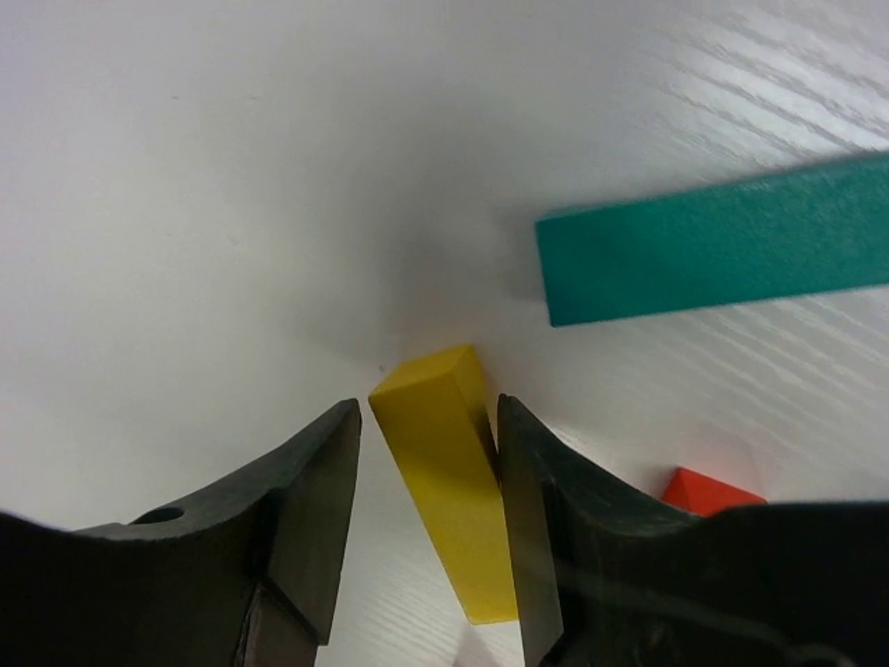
Would pushing the yellow bar located at <452, 516> to the left, as seen from the camera, move it toward the teal bar located at <709, 256>?
No

Cropping steadily from the left border, which object starts losing pixels first: the yellow bar located at <452, 516> or the teal bar located at <709, 256>?
The yellow bar

